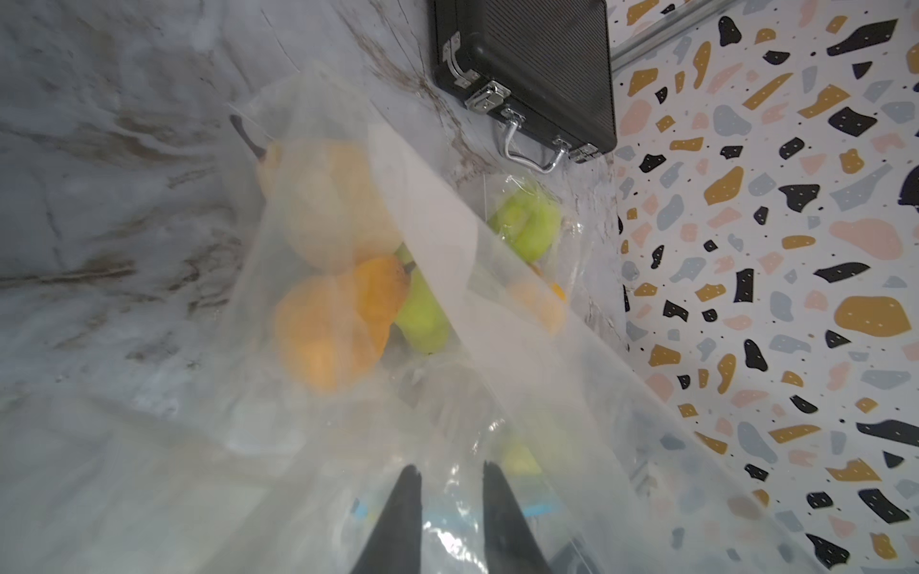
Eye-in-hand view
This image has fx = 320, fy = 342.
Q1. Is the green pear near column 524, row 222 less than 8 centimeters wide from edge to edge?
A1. yes

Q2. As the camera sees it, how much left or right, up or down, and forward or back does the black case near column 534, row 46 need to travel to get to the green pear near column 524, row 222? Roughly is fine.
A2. 1 centimeter left, 17 centimeters down and 2 centimeters back

